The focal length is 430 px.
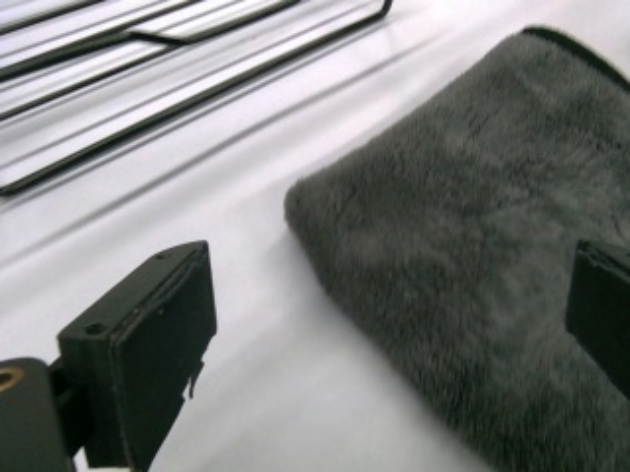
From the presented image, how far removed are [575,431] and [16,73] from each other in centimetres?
25.3

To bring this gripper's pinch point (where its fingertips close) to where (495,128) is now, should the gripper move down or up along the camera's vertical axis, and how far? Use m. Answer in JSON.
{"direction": "up", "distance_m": 0.052}

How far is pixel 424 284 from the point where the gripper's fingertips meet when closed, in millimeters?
38

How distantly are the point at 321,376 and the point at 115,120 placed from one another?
5.31 inches

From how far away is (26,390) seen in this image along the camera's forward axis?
59mm

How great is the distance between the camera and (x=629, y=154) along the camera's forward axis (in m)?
0.16

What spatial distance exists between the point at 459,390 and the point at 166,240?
0.379 feet

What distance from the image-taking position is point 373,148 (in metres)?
0.17

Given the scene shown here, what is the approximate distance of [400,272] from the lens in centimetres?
14.7

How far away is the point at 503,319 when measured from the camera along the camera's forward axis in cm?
13.8

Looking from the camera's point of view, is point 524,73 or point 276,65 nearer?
point 524,73

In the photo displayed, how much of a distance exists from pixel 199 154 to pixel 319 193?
0.190 feet

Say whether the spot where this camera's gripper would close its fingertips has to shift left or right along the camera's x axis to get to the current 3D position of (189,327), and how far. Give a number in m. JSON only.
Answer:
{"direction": "left", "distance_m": 0.042}

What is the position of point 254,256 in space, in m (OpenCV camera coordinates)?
(-0.022, 0.008, 0.163)

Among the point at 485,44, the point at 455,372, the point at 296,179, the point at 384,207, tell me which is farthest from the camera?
the point at 485,44

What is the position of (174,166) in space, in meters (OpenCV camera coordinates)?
(-0.057, -0.028, 0.178)

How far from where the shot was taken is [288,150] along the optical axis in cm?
18.5

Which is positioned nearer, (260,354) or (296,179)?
(260,354)

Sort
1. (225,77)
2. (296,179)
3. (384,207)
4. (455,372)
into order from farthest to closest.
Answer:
(225,77), (296,179), (384,207), (455,372)

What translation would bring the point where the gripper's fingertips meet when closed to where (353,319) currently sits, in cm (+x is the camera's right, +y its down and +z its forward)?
(-0.4, 2.2, 3.9)

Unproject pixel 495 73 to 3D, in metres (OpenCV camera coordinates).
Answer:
(0.077, -0.069, 0.176)

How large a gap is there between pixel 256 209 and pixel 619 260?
0.12 meters

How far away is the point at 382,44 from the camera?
0.22 m

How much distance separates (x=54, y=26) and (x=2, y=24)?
0.068 feet

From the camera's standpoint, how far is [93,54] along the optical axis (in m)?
0.20

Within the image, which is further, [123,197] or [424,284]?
[123,197]

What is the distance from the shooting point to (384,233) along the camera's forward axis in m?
0.15
